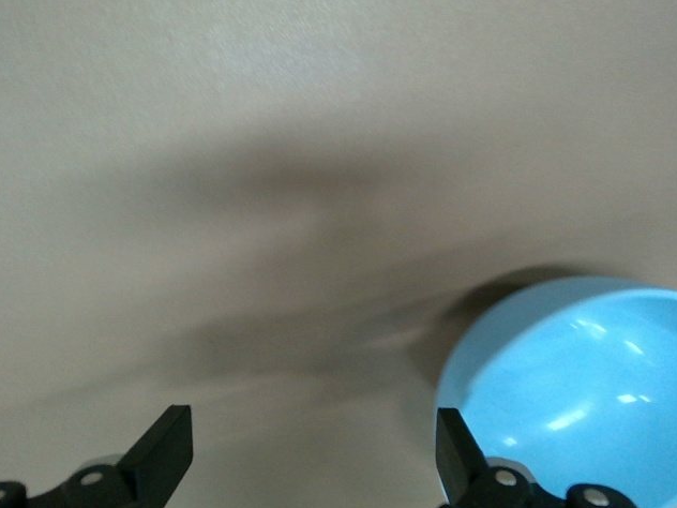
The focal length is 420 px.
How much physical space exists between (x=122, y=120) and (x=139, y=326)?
3.53 inches

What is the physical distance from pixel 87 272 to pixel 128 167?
0.051 metres

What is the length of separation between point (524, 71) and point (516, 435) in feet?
0.578

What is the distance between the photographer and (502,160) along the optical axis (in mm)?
178

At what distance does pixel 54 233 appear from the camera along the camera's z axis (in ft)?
0.563

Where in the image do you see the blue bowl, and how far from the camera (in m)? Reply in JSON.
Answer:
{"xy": [574, 396], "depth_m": 0.209}

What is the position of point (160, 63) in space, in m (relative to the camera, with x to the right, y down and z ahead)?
(-0.066, -0.070, 0.154)

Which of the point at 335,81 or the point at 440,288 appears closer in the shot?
the point at 335,81

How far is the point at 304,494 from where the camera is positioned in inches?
9.19

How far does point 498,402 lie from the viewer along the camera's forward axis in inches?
8.23

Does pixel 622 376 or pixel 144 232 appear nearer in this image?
pixel 144 232

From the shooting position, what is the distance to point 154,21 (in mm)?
150

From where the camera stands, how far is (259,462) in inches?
8.76

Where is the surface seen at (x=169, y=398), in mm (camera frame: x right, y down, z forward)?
(-83, 71, 204)

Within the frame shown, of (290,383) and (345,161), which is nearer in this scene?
(345,161)

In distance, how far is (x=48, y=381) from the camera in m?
0.195

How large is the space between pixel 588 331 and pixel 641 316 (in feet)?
0.079

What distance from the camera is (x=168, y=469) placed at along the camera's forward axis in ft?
0.428
